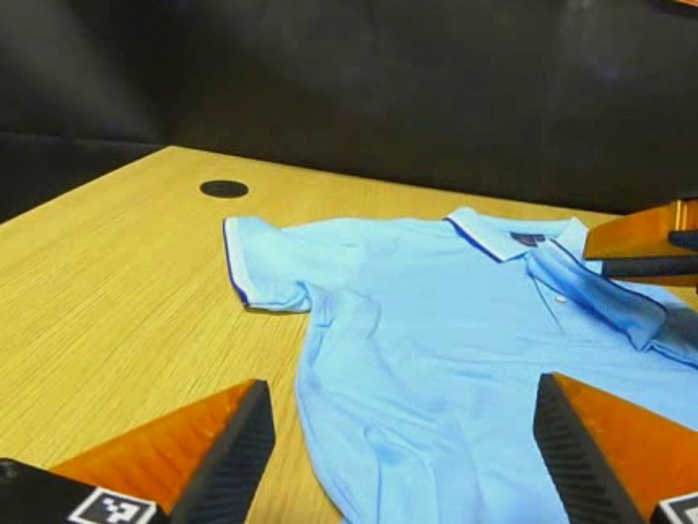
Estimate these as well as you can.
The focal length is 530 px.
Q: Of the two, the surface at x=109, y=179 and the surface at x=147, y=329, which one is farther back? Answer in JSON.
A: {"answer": "surface at x=109, y=179"}
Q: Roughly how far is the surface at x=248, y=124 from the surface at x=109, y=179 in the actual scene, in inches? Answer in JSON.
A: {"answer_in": 7.7}
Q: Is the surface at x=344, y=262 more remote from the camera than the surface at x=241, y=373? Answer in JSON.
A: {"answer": true}
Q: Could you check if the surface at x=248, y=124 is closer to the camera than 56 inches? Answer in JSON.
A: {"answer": true}
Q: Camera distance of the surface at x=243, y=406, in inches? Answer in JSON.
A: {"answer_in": 5.6}
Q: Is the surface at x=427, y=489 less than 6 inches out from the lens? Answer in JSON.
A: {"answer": false}
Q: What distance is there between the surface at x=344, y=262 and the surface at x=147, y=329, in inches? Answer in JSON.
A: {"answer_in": 6.9}
